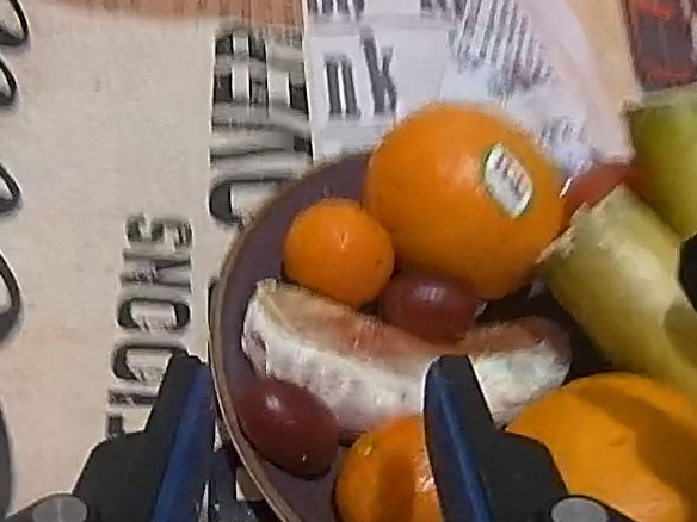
left or right: which way does the dark red grape go to reach the stickered orange near (464, 198)?
Answer: Right.
Is the gripper opening of 2.1cm too narrow to fit around the small mandarin?
Answer: Yes.
Which way along the image's horizontal axis does the dark red grape need to go to meet the peeled pale fruit segment? Reply with left or right.
Answer: Right.
To bring the small mandarin to the stickered orange near (464, 198), is the motion to the right or to the left in the image?
Answer: Right.
Tell me which way the plate near (240, 263) should move sideways to be centred in the frame.
Answer: Right.
If the stickered orange near (464, 198) were slid to the dark red grape, which way would it move in the image, down or up?
Answer: Down.
